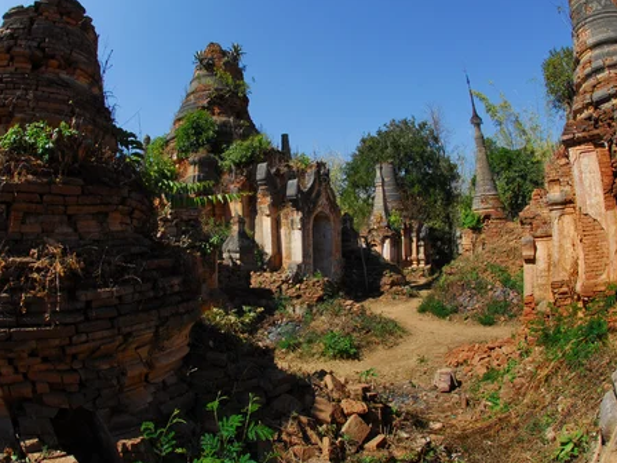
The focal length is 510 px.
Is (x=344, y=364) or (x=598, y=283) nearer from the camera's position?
(x=598, y=283)

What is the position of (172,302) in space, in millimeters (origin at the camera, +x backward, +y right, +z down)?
(-4765, -1260, 657)

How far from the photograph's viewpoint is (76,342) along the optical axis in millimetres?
4119

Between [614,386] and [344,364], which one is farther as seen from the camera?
[344,364]

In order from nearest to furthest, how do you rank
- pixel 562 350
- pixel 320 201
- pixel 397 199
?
pixel 562 350 → pixel 320 201 → pixel 397 199

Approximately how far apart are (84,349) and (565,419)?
16.2ft

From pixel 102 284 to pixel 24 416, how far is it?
46.9 inches

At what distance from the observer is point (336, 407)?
537cm

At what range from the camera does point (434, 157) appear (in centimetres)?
3656

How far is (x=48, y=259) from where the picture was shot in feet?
13.7

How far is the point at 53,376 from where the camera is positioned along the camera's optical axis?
415cm

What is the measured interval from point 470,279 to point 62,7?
1527 centimetres

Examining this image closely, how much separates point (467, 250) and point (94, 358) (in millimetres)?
22208

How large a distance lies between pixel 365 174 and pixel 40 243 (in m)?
33.4

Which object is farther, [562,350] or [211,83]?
[211,83]

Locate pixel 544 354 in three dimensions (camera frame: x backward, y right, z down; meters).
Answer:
(-7.51, 3.38, 1.76)

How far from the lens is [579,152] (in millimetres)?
8007

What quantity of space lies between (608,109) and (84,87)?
7424 mm

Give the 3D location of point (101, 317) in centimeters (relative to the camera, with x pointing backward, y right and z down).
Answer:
(-423, -171, 71)

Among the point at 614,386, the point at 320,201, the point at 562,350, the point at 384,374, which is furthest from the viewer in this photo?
the point at 320,201

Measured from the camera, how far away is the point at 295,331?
44.6 feet

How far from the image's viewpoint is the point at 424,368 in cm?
1016

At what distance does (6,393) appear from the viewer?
4.09 meters
